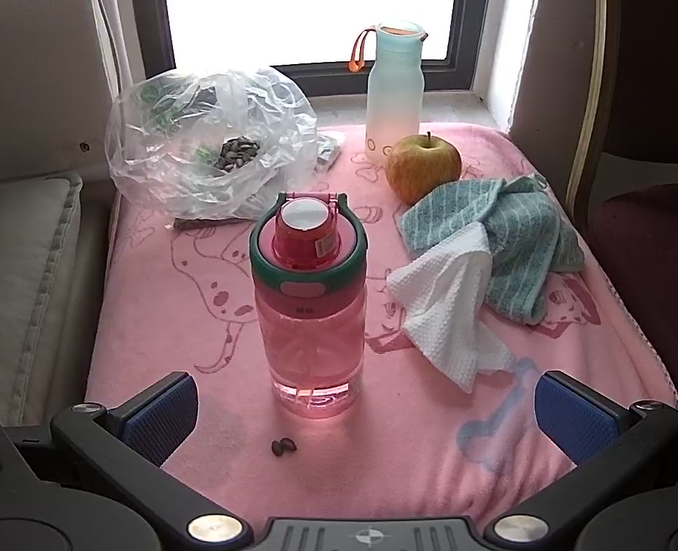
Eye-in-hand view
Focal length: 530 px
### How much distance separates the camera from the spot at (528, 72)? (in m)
approx. 0.615 metres

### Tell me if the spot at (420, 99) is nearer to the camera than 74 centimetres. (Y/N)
Y

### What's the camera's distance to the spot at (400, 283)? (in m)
approx. 0.462 metres

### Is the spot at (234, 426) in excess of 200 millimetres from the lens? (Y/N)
Y

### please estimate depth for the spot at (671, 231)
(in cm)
approx. 54.2 centimetres

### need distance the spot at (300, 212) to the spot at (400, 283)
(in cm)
approx. 19.9 centimetres

